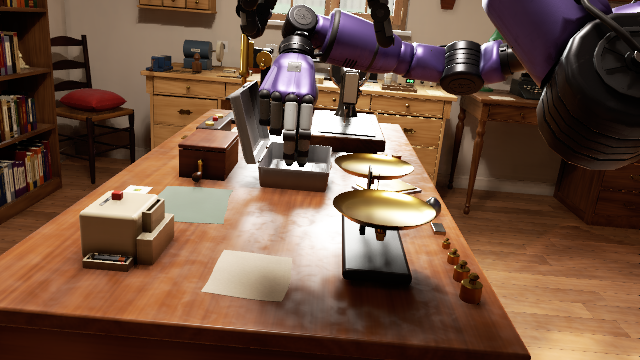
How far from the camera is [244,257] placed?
838 mm

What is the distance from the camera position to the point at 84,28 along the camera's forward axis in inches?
145.25

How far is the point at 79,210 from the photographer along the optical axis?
972 mm

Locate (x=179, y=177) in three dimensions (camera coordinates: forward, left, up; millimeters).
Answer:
(1207, 336, 6)

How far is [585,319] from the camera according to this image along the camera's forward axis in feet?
7.309

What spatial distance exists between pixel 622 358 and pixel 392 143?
1.269 m

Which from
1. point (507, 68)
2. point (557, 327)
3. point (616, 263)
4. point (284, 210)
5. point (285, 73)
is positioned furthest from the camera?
point (616, 263)

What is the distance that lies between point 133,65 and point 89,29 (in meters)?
0.393

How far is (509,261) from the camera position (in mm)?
2734

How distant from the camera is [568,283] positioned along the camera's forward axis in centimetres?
254.3

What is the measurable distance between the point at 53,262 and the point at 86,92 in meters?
2.909

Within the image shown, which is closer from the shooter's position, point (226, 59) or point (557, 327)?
point (557, 327)

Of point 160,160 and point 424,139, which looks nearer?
point 160,160

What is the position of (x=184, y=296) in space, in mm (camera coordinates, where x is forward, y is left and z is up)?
(712, 191, -164)

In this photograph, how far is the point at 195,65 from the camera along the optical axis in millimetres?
3228

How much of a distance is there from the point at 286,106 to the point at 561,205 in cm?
317.9

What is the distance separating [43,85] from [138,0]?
98.6cm

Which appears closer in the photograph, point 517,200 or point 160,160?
point 160,160

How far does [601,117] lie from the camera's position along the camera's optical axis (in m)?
0.429

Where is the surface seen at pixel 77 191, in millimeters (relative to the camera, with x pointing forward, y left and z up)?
(3222, 1548, -73)

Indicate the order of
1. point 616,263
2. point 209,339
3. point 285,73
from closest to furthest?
point 209,339, point 285,73, point 616,263

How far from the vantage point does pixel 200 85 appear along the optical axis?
313.0cm

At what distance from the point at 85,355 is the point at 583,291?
2420 millimetres
